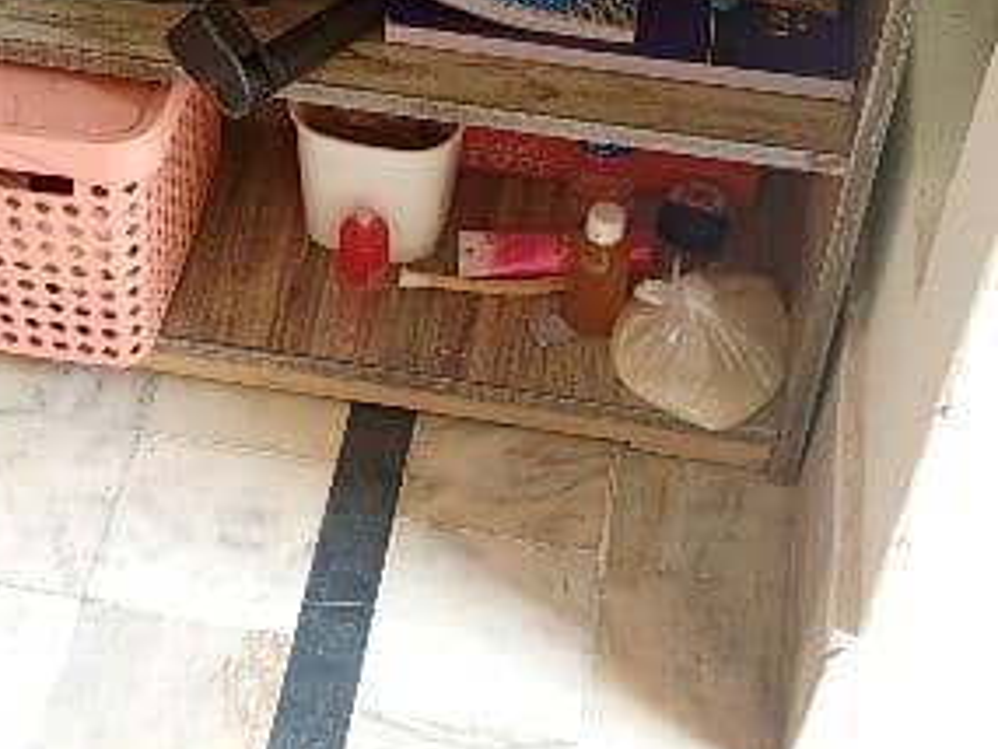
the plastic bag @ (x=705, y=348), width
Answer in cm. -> 11.5cm.
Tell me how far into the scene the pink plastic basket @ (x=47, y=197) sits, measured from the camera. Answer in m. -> 1.809m.
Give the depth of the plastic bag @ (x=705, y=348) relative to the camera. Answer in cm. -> 189.4cm.
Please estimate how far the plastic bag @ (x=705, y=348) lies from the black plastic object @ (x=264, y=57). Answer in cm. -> 38.3cm.
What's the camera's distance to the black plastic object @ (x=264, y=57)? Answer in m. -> 1.730m.
